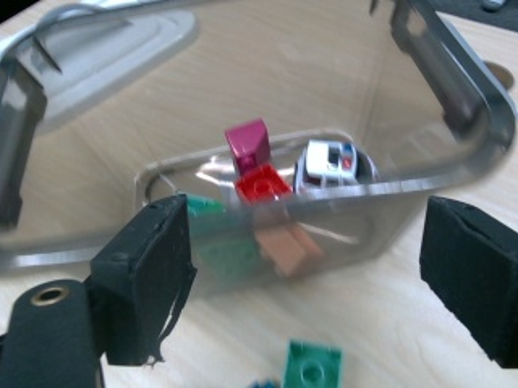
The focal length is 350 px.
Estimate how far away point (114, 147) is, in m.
0.291
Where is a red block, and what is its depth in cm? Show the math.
Position in the image: (261, 186)
Edges: (243, 198), (279, 177)
Size in pixels = √((279 - 243)² + (198 - 177)²) = 42 px
True size ≈ 3.1 cm
Depth = focal length × true size / size in pixels = 350 × 3.1 / 42 = 25.8 cm
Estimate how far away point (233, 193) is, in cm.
28.6
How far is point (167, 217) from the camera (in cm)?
8.4
